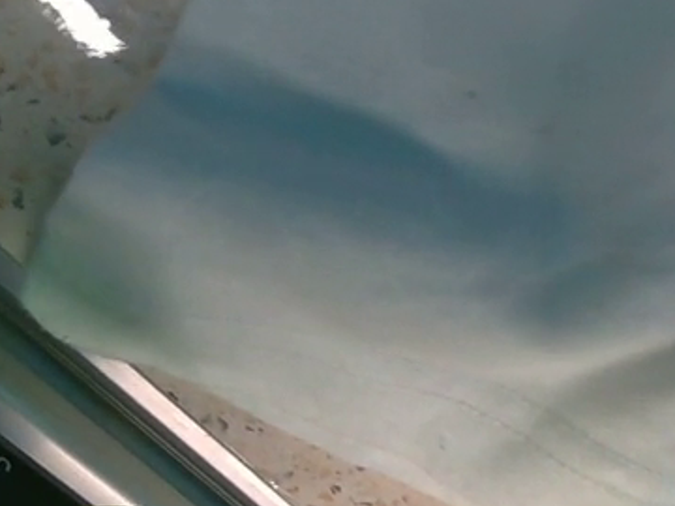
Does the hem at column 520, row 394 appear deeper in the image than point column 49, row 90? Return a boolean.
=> True
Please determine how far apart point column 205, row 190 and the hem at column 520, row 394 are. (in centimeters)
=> Roughly 6.5 cm.
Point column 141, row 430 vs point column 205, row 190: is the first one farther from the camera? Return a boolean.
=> True
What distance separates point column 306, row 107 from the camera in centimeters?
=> Roughly 10.6 cm.
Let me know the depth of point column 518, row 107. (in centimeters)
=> Roughly 10.5 cm.
